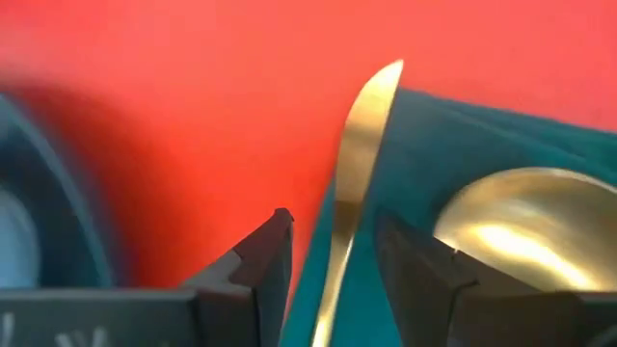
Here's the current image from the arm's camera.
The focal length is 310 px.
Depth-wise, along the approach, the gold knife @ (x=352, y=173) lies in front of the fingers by 0.7 centimetres.
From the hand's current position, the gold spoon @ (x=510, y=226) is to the right.
